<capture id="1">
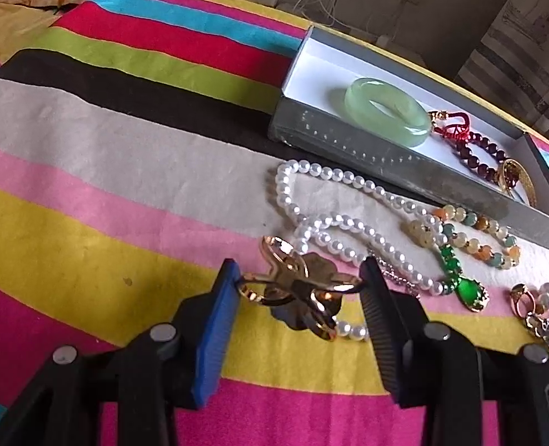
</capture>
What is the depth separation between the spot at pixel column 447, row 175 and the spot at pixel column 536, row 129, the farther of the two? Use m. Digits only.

0.363

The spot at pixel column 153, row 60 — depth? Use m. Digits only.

0.236

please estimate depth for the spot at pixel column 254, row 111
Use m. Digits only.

0.229

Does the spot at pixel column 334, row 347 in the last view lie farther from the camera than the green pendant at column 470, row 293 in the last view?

Nope

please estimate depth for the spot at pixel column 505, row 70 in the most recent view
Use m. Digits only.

0.671

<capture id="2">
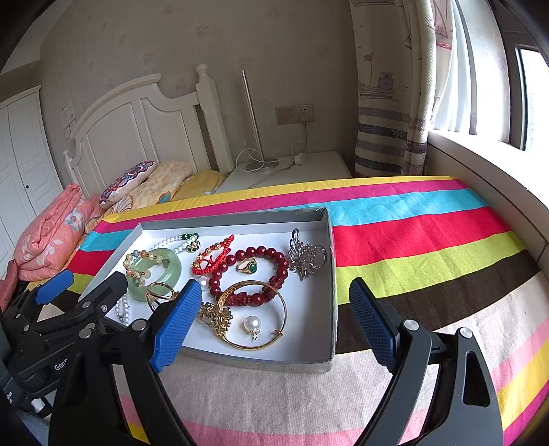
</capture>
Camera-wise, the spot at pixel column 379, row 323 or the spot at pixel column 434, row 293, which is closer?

spot at pixel column 379, row 323

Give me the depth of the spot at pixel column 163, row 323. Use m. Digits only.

0.071

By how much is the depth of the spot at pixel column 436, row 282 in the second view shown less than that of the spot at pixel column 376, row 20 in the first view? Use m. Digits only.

0.780

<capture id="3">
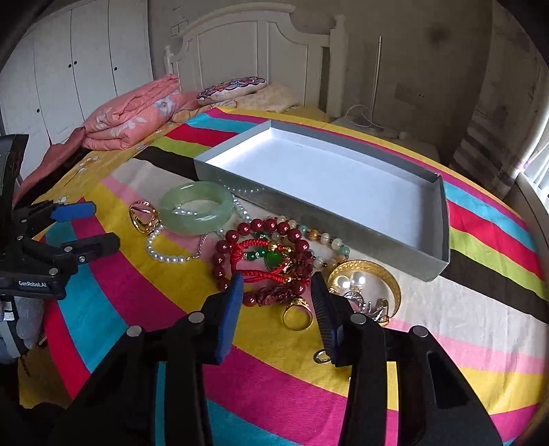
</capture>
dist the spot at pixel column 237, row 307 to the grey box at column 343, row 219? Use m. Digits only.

0.112

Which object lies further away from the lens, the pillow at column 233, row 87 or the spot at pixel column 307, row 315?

pillow at column 233, row 87

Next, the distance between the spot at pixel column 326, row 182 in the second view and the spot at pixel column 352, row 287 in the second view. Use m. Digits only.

0.279

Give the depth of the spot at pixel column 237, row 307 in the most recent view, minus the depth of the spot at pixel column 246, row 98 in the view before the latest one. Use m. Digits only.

-0.686

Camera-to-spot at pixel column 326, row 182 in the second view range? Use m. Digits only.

0.357

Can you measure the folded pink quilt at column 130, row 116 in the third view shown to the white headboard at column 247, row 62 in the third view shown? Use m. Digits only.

0.744

